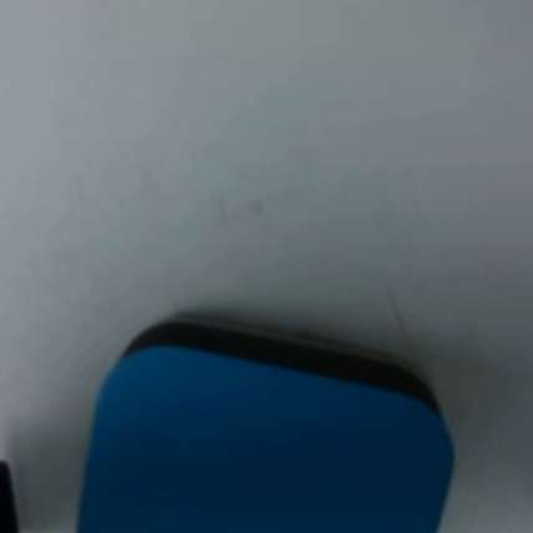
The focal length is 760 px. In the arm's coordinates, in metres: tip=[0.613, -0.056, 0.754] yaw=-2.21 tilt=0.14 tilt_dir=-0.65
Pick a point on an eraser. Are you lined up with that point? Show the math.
Eraser: pixel (268, 473)
Where the gripper would land: (297, 490)
Error right in the image ~ -0.004 m
Error up in the image ~ 0.006 m
Image right, in the arm's axes = (cos(yaw), sin(yaw)) = (cos(-2.21), sin(-2.21)) = (-0.597, -0.803)
Image up, in the arm's axes = (-sin(yaw), cos(yaw)) = (0.803, -0.597)
Move = error right * image right + error up * image up = -0.004 * (-0.597, -0.803) + 0.006 * (0.803, -0.597) = (0.007, 0.000) m
New position = tip + move = (0.613, -0.056) + (0.007, 0.000) = (0.620, -0.056) m
Length of the move = sqrt(0.007**2 + 0.000**2) = 0.007 m
Lined up (within 0.02 m)? 0.007 < 0.02, so yes
